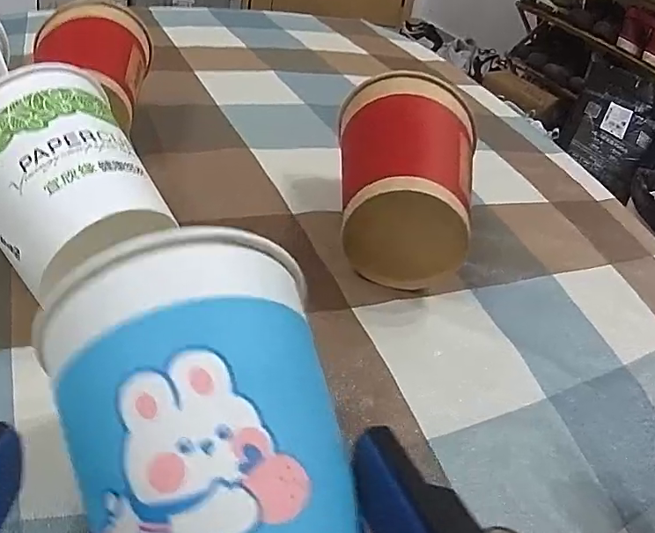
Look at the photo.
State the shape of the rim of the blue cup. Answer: The rim is round.
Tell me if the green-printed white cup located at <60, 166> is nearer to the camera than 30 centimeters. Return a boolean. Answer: true
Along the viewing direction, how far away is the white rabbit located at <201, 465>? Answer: about 8.8 centimeters
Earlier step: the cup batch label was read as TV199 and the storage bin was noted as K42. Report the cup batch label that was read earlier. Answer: The cup batch label was TV199.
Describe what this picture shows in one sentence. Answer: Several paper cups, including red, white and blue ones, are on or above a table with a checked cloth, with shoes on a rack in the background.
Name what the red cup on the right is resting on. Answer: A checked tablecloth
